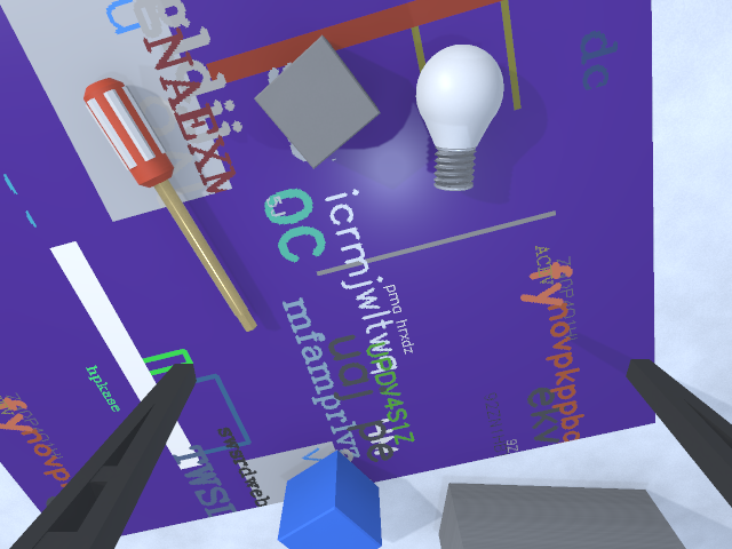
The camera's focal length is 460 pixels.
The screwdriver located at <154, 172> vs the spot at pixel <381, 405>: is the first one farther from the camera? No.
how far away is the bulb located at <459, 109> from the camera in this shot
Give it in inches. 7 inches.
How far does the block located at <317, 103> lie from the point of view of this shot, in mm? 166 millimeters.
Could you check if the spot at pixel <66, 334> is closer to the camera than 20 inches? Yes.
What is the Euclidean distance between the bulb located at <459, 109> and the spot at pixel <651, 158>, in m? 0.10 meters.
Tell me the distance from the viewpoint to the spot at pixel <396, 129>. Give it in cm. 20 centimeters.
